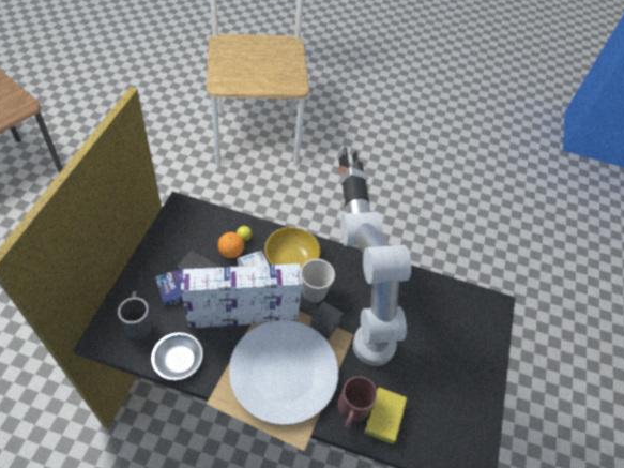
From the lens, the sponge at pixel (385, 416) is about 4 feet away.
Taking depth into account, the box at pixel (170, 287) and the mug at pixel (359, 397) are 2 feet apart.
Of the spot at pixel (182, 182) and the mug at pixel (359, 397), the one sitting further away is the spot at pixel (182, 182).
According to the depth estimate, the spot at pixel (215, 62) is 8 feet from the camera.
